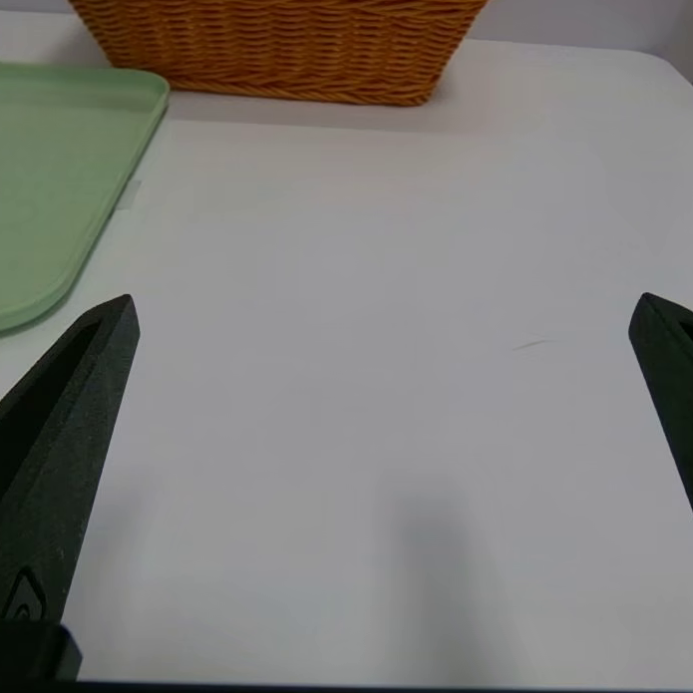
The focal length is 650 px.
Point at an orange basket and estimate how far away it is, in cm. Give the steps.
Location: (332, 41)
Endpoints: (98, 42), (459, 42)
Size in pixels = 459 - 98 = 361 px
Real size ≈ 24.0 cm
Distance = focal length × real size / size in pixels = 650 × 24.0 / 361 = 43.2 cm
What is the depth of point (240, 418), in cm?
23.9
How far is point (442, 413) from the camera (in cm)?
24.5
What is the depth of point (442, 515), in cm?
21.3
